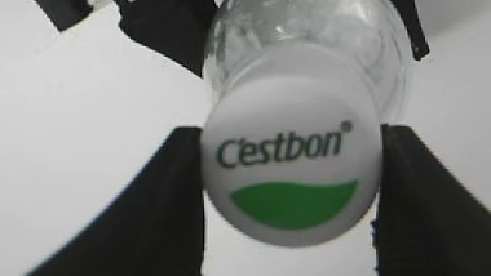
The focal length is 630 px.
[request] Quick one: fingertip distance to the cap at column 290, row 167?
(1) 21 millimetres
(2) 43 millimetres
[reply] (1) 21 millimetres
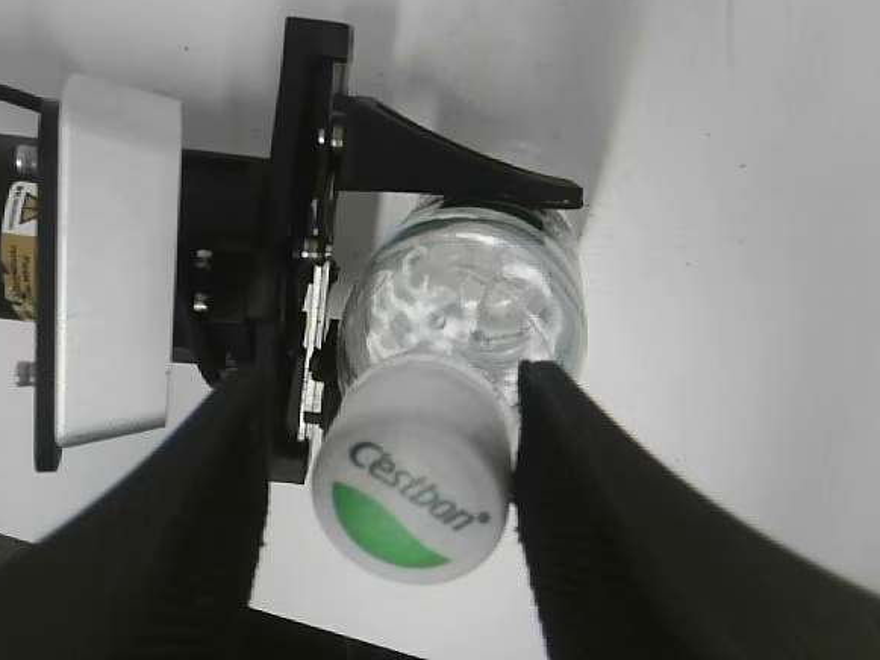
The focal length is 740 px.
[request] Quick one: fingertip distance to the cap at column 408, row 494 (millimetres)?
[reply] 14 millimetres
